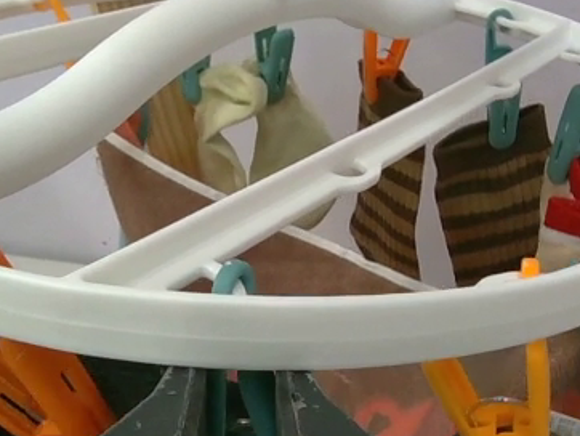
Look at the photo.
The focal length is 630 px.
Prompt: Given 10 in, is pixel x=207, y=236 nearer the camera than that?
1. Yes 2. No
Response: 1. Yes

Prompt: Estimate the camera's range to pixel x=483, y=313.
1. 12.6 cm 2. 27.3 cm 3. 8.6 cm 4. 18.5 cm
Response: 1. 12.6 cm

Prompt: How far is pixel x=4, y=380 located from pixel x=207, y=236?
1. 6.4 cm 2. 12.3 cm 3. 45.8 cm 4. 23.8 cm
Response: 1. 6.4 cm

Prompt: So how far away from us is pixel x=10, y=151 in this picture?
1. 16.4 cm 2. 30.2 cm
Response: 1. 16.4 cm

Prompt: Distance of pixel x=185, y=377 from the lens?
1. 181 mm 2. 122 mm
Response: 2. 122 mm

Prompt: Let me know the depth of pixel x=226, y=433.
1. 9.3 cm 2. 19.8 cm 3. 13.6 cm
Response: 3. 13.6 cm

